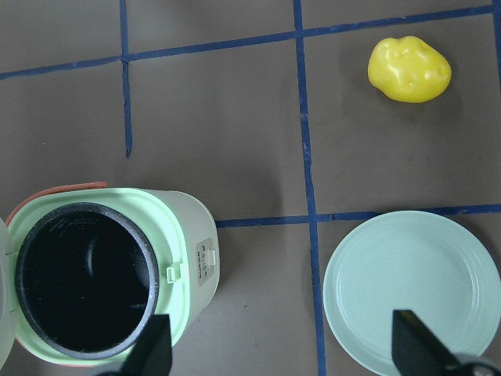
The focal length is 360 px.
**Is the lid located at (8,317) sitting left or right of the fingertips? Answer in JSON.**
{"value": "left"}

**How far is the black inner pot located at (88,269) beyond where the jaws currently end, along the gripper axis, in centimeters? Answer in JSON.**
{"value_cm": 26.2}

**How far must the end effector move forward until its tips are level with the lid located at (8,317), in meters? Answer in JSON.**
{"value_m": 0.163}

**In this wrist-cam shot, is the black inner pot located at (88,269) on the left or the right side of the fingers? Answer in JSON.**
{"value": "left"}

